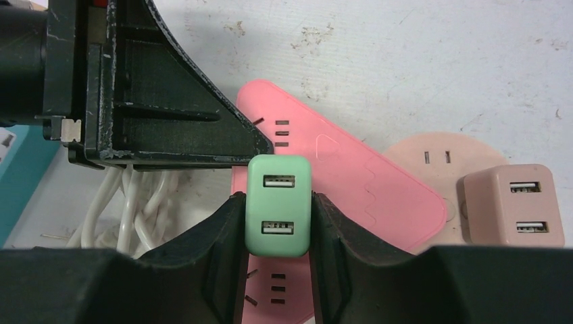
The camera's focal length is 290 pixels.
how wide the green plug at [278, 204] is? 2.5 centimeters
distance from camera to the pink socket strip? 15.5 centimeters
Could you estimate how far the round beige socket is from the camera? 18.5 centimeters
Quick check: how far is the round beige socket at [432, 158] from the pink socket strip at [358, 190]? 6.5 centimeters
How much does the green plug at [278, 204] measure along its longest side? 3.9 centimeters
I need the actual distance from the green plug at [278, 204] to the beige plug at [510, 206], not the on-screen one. 11.9 centimeters
